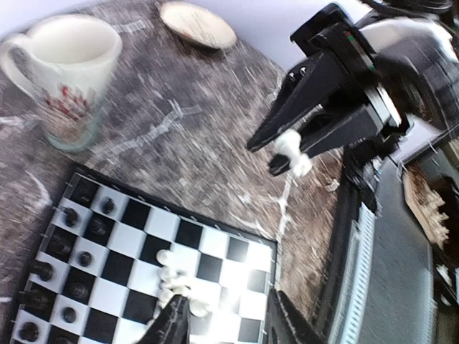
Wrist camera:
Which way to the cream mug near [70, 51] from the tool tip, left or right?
Left
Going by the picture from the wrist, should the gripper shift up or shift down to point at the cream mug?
Up
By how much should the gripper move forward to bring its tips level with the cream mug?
Approximately 7.1 inches
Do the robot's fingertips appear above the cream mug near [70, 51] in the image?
No
